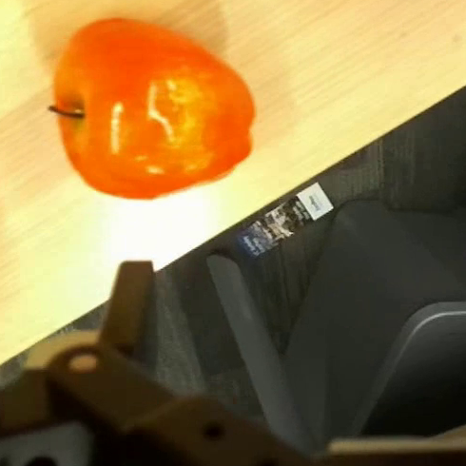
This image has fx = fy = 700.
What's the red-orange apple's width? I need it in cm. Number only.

8.2

